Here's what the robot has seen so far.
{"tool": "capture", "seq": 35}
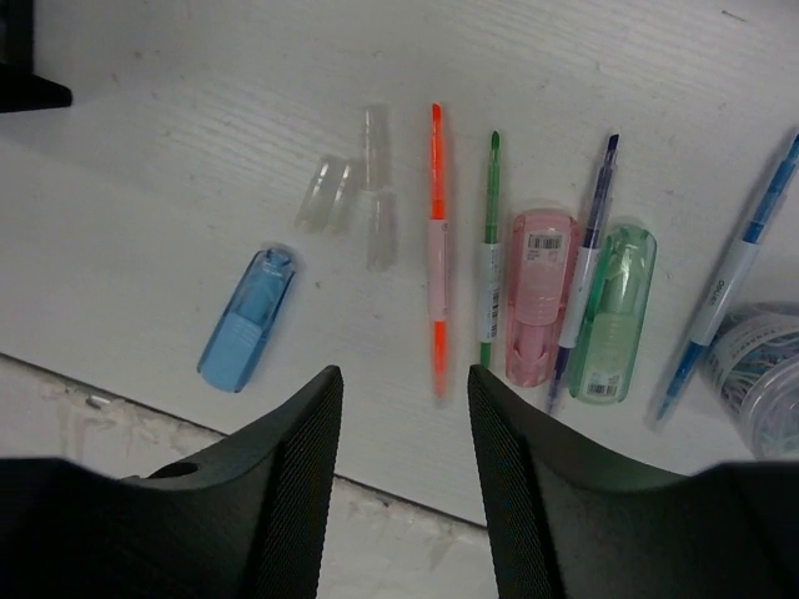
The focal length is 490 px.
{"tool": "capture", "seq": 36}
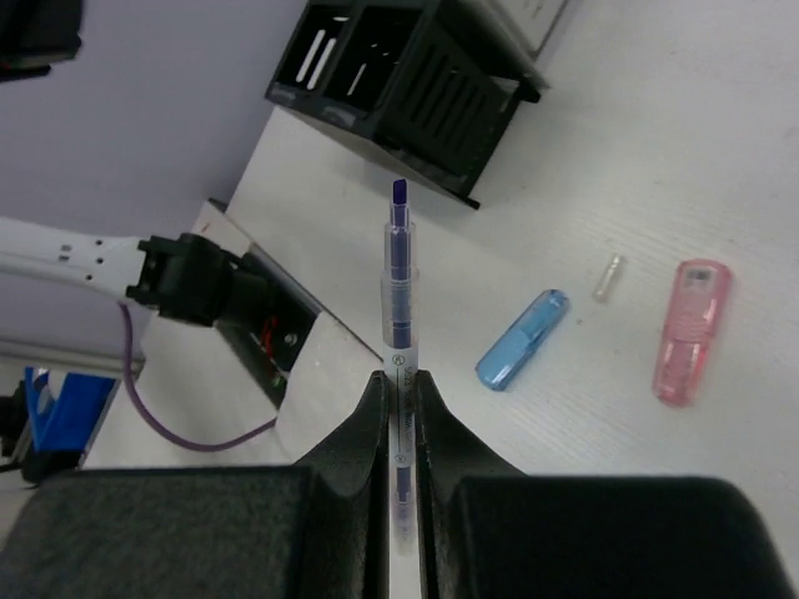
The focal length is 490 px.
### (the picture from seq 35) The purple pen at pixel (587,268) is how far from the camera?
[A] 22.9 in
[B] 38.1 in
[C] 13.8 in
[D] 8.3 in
D

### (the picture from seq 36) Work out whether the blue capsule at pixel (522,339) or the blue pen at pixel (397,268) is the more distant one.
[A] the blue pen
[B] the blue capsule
B

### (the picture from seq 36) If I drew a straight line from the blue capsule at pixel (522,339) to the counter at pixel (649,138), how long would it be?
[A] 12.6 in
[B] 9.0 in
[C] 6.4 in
C

